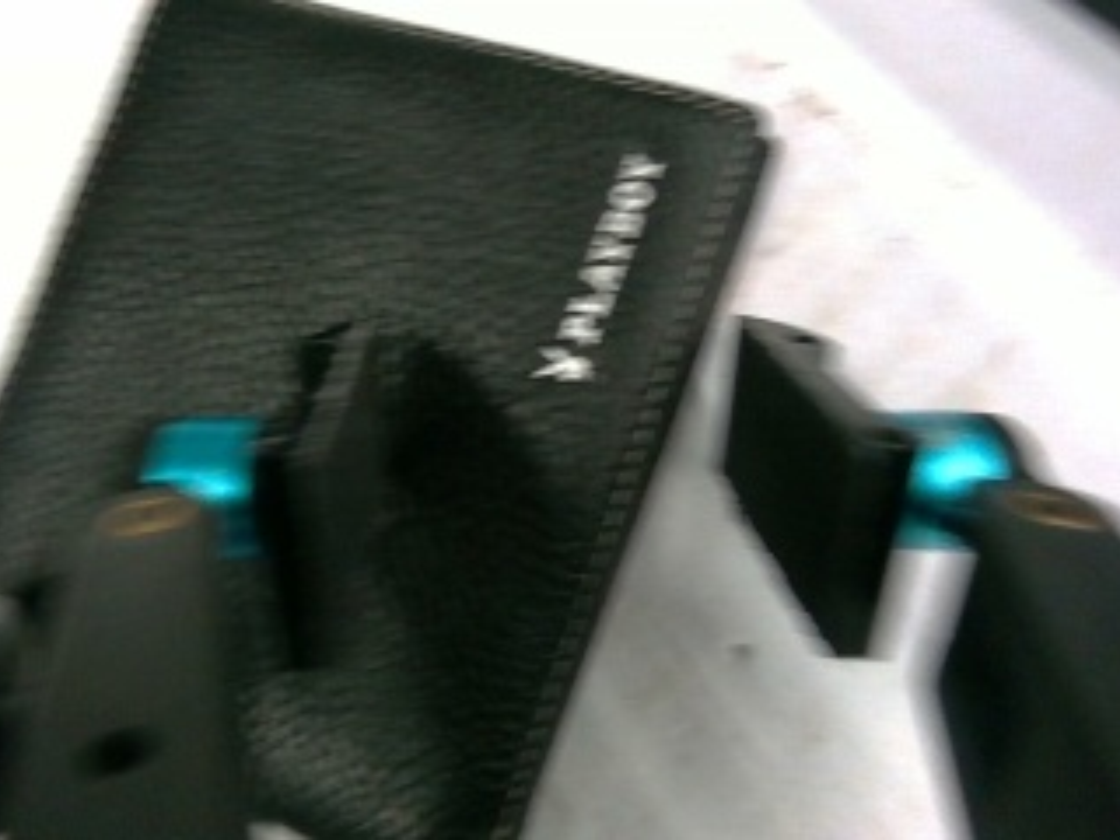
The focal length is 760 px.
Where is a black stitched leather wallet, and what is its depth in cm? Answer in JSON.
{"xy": [453, 194], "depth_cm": 10.7}
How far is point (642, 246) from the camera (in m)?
0.100
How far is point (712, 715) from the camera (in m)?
0.100
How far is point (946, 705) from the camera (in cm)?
6.4
